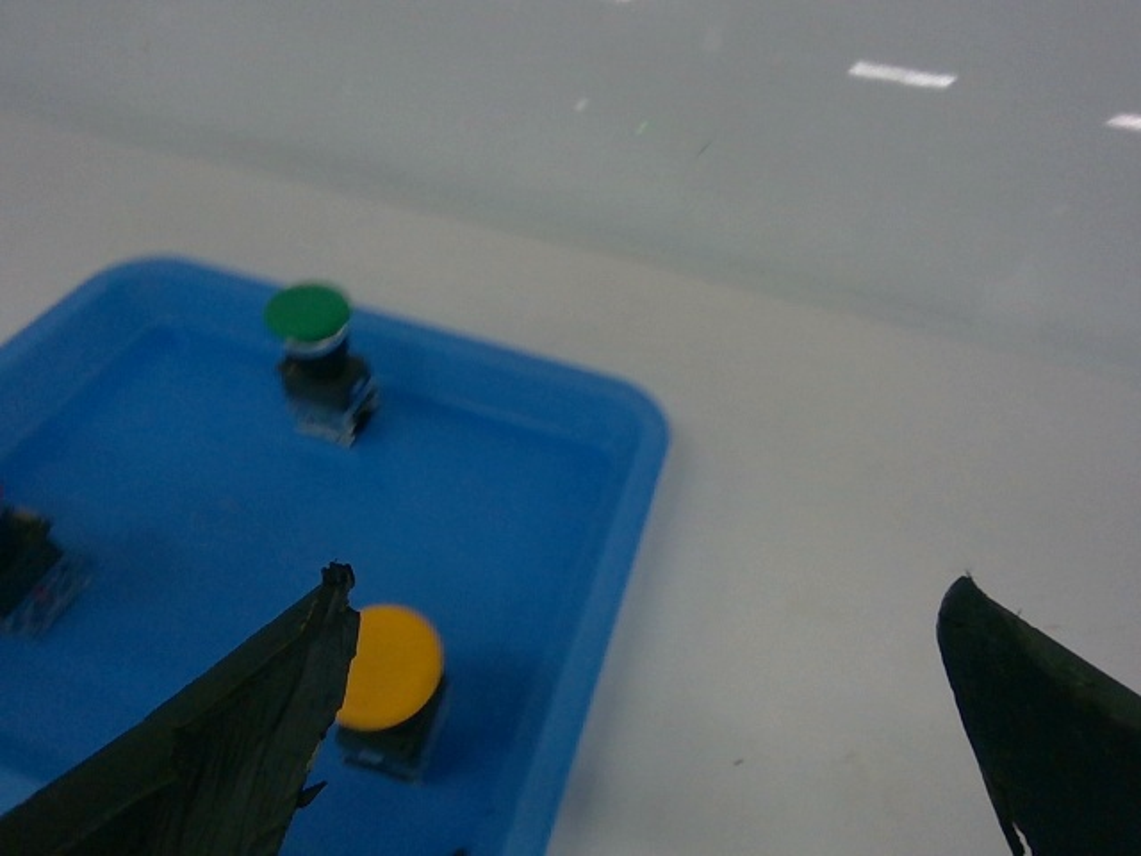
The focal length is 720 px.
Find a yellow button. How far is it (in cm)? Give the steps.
Location: (398, 664)
Endpoints: (382, 728), (409, 608)
Size in pixels = √((409 − 382)² + (728 − 608)²) = 123 px
Actual size ≈ 3.6 cm
Distance = focal length × actual size ÷ size in pixels = 720 × 3.6 ÷ 123 = 21.1 cm
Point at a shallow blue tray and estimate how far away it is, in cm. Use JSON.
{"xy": [485, 507], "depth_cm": 34.5}
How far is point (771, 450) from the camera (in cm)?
39.2
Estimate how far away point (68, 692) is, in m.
0.274
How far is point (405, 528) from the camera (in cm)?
33.3
